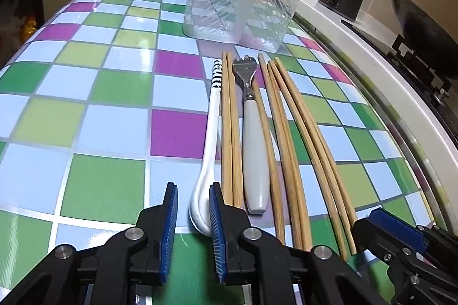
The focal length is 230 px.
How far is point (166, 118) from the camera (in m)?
0.174
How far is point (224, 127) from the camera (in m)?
0.173
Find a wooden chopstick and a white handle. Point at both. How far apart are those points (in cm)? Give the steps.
Wooden chopstick: at (274, 182), depth ≈ 14.6 cm
White handle: at (255, 171), depth ≈ 14.4 cm
Difference across the image ≈ 1.7 cm
Depth difference = 14.6 − 14.4 = 0.2 cm
Distance = √(difference across the image² + depth difference²) = √(1.7² + 0.2²) = 1.7 cm
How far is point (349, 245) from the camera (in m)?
0.124
